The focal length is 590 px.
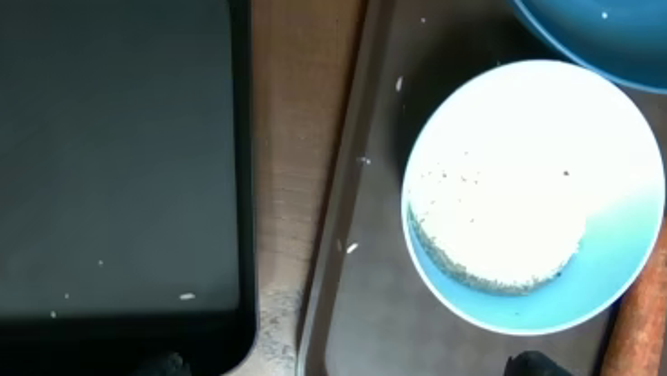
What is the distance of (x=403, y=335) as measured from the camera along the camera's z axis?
30.2 cm

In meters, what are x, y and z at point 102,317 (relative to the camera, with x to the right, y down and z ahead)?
(-0.111, 0.062, 0.284)

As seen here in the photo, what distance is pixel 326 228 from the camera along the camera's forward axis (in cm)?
28.8

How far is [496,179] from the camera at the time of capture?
0.287 metres

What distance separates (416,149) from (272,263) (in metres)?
0.096

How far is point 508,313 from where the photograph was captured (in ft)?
0.889

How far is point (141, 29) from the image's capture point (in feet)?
0.883

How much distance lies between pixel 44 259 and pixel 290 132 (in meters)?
0.130

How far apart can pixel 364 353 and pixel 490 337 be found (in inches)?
2.64

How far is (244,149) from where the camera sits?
280 millimetres

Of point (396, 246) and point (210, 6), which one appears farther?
point (396, 246)

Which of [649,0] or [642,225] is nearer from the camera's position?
[642,225]

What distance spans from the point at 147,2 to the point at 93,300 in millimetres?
143

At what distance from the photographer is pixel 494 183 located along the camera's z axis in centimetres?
28.7

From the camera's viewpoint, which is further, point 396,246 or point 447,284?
point 396,246

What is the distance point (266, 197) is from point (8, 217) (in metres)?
0.119

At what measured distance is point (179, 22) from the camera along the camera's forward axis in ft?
0.888

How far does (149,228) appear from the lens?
28.1 centimetres

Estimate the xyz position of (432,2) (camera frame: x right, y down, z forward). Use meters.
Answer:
(0.048, -0.090, 0.281)

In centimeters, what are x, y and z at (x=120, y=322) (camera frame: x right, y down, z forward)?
(-10.3, 6.5, 28.5)

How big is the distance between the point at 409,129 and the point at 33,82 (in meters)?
0.176
